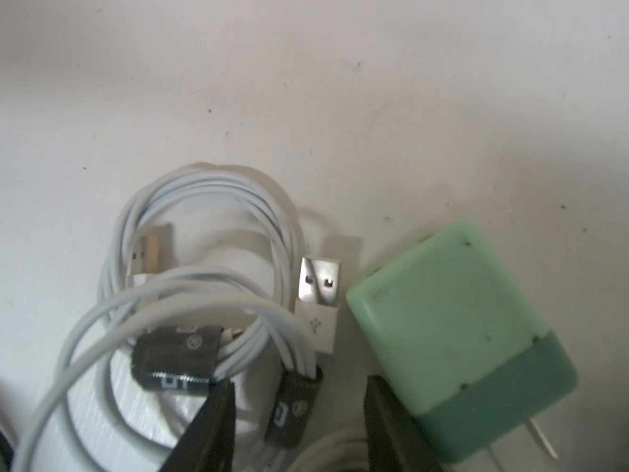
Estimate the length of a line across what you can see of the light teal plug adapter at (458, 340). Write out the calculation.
Actual size ≈ 4.0 cm
Endpoints: (391, 385), (525, 298)
Apparent size = sqrt((525 - 391)^2 + (385 - 298)^2) = 160 px
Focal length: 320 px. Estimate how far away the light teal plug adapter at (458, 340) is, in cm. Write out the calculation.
Depth = focal length * actual size / apparent size = 320 * 4.0 / 160 = 8.0 cm
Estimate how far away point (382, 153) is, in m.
0.115
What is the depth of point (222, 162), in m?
0.120
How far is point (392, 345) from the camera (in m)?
0.081
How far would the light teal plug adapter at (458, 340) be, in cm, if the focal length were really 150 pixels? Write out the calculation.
Depth = focal length * actual size / apparent size = 150 * 4.0 / 160 = 3.8 cm
